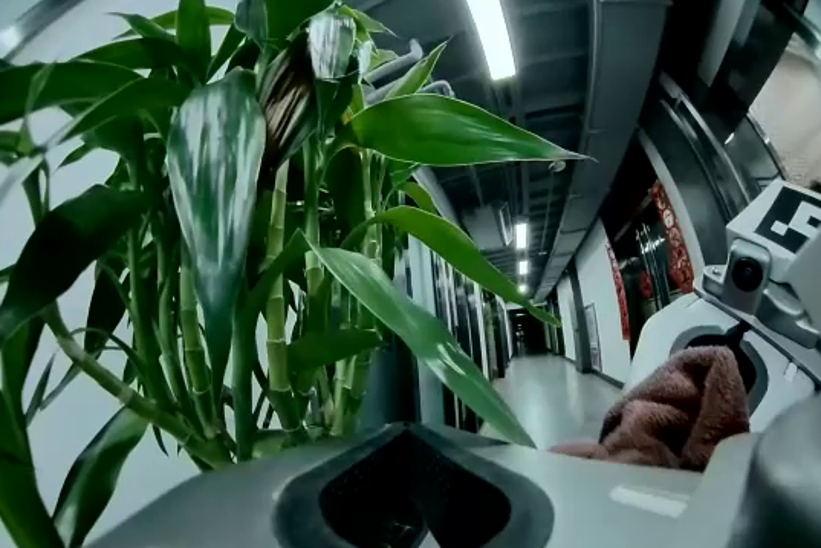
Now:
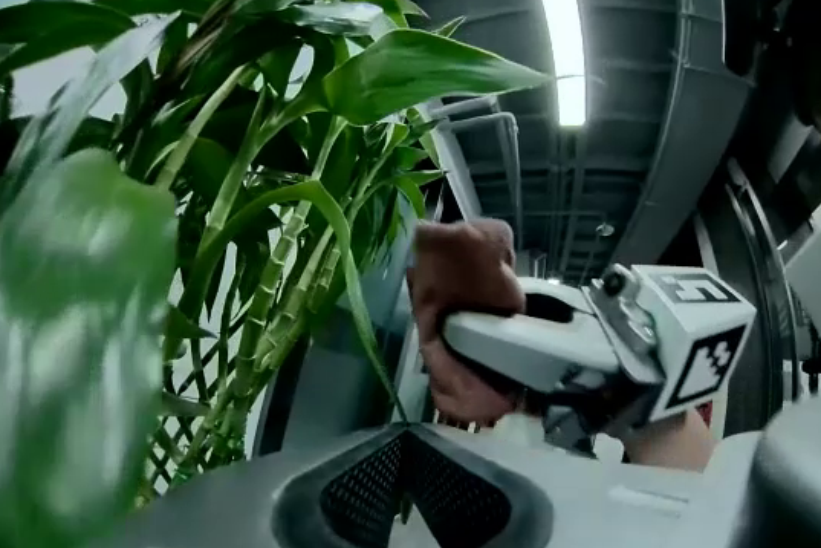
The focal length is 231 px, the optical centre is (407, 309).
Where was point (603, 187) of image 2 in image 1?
[545, 126]
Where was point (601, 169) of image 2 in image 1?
[539, 110]
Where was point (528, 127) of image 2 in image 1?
[463, 88]
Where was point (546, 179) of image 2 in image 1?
hidden
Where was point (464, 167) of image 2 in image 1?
hidden
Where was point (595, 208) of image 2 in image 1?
hidden
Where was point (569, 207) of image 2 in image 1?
hidden
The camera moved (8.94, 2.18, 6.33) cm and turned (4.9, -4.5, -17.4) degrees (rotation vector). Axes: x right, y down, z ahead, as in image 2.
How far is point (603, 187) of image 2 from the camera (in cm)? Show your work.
Match in image 1: (545, 126)
Lens distortion: too large to triangulate
Estimated depth ~ 174.9 cm
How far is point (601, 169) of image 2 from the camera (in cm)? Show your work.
Match in image 1: (539, 110)
Lens distortion: too large to triangulate
Estimated depth ~ 157.4 cm
